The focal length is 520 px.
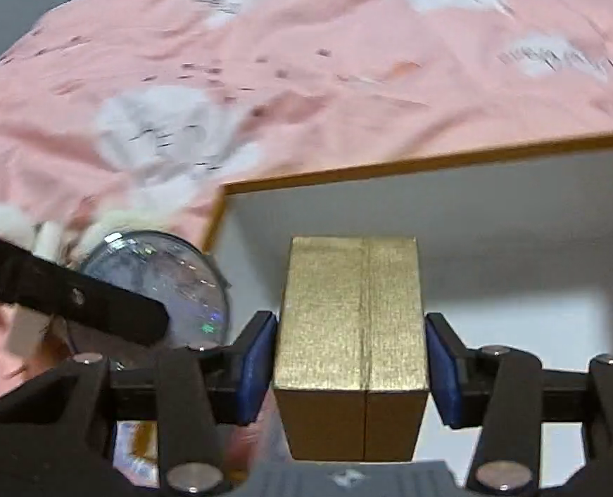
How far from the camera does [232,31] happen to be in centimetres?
76.6

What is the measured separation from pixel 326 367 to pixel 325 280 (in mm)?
27

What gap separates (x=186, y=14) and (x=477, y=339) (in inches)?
28.28

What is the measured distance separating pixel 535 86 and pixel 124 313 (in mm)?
586

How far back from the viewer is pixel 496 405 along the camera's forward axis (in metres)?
0.08

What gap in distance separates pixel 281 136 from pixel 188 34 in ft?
1.16

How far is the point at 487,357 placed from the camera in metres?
0.10

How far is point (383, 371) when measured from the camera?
4.71 inches

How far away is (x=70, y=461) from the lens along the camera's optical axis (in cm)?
6.1

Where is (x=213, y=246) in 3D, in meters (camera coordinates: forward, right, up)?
(0.393, -0.070, 0.001)

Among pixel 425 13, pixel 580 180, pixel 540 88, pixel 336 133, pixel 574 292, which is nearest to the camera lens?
pixel 580 180

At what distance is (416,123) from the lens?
0.49 m

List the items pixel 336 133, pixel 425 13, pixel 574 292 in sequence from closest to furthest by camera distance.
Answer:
pixel 574 292
pixel 336 133
pixel 425 13

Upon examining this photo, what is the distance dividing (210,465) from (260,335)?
0.06 metres

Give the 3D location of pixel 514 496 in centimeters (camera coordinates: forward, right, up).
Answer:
(5.5, 2.4, -3.0)

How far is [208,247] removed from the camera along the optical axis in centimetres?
38.6

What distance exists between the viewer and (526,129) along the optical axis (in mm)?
454

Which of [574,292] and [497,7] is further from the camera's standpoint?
[497,7]

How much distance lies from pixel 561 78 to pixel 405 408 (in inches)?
23.95

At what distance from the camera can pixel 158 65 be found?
0.72 metres

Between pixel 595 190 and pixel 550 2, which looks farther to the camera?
pixel 550 2

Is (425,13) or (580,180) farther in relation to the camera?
(425,13)

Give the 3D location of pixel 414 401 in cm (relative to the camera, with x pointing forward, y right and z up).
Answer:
(11.8, 2.5, -3.6)
